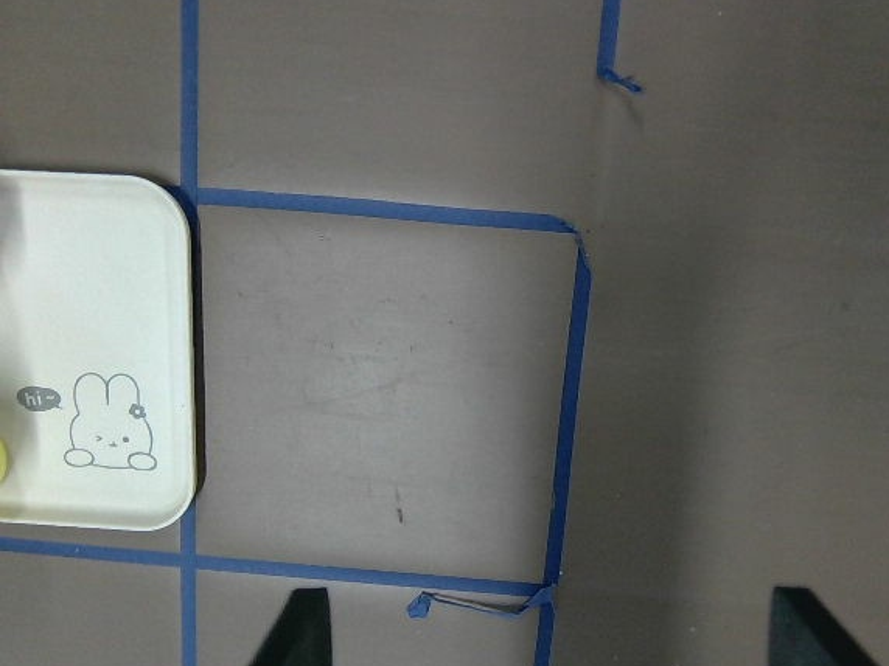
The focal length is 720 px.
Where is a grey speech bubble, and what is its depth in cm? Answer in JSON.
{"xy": [36, 398], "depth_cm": 45.6}
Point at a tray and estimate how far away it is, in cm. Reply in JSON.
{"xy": [95, 246], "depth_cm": 43.6}
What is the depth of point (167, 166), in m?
0.428
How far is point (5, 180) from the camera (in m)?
0.430
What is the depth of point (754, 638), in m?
0.478
